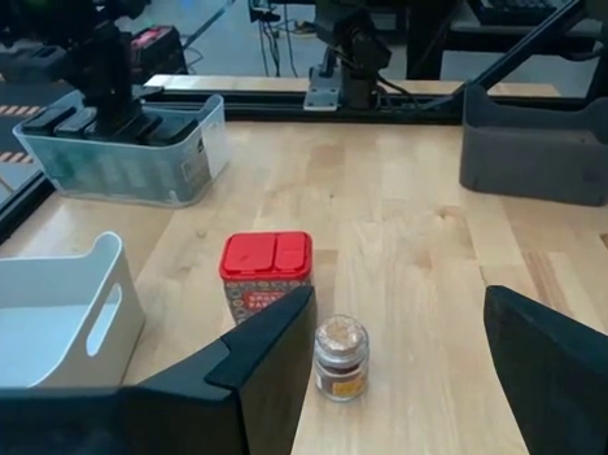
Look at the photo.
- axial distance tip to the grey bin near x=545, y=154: 36.9 cm
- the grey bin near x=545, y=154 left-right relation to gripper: right
